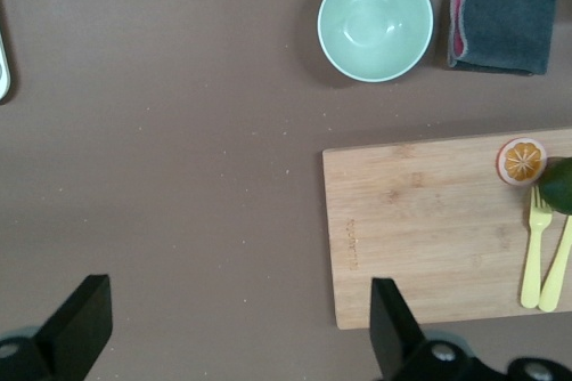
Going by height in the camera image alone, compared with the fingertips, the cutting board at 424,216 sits higher.
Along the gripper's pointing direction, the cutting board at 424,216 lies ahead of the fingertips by 14.2 in.
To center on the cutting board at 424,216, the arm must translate right.
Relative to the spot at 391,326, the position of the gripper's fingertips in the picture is higher.
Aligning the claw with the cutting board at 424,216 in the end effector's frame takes 7.8 in right and 3.6 in down.
